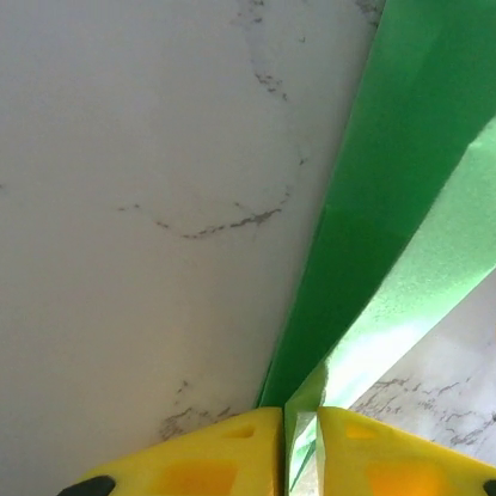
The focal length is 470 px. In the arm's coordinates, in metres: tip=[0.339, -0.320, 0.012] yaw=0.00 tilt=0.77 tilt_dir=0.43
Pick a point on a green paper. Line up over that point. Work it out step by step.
Green paper: pixel (494, 102)
Going straight down, the gripper lands at: (299, 430)
Gap right in the image: about 0.024 m
Gap up in the image: about 0.063 m
Image right, in the arm's axes = (cos(yaw), sin(yaw)) = (cos(0.00), sin(0.00)) = (1.000, 0.000)
Image up, in the arm's axes = (-sin(yaw), cos(yaw)) = (0.000, 1.000)
Move = gap right * image right + gap up * image up = 0.024 * (1.000, 0.000) + 0.063 * (0.000, 1.000) = (0.024, 0.063) m
Target = tip + move = (0.339, -0.320) + (0.024, 0.063) = (0.363, -0.257) m
Length of the move = sqrt(0.024^2 + 0.063^2) = 0.067 m
Lined up already (within 0.02 m)? 0.067 >= 0.02, so no
